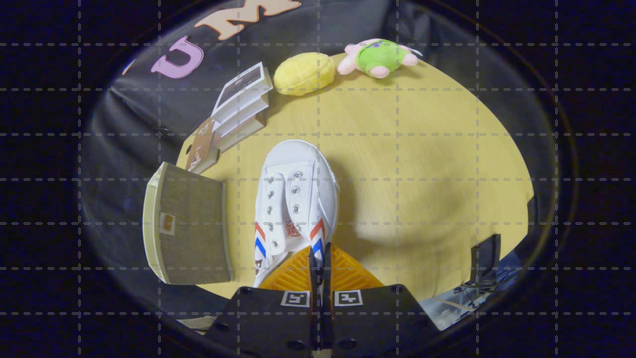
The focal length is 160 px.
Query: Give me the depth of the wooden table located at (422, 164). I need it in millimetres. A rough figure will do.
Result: 221mm
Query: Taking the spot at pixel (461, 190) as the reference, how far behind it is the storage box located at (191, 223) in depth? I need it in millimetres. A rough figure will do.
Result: 51mm
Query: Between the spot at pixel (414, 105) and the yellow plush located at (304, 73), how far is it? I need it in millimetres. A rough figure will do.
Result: 249mm
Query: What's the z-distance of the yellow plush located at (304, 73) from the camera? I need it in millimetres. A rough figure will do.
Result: 282mm
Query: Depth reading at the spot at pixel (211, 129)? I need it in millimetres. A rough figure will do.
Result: 441mm
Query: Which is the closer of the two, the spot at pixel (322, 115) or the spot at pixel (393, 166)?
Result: The spot at pixel (393, 166)
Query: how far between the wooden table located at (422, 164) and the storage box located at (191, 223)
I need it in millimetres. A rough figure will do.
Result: 432mm
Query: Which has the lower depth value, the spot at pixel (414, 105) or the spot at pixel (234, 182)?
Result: The spot at pixel (414, 105)
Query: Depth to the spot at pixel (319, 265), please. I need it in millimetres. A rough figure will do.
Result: 115mm
